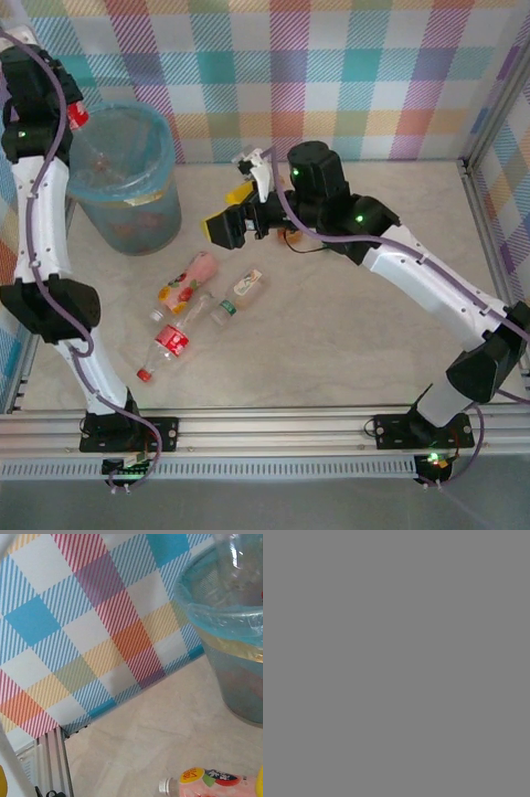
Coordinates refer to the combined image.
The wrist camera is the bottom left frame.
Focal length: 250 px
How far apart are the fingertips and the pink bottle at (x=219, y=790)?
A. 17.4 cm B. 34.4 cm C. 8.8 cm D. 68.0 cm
B
